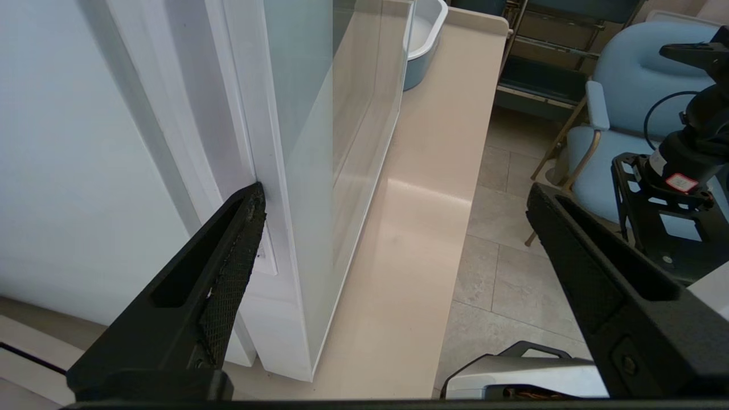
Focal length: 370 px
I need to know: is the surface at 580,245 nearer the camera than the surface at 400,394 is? yes
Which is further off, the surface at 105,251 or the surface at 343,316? surface at 343,316
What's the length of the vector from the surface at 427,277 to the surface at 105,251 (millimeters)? 288
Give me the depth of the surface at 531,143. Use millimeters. 2213
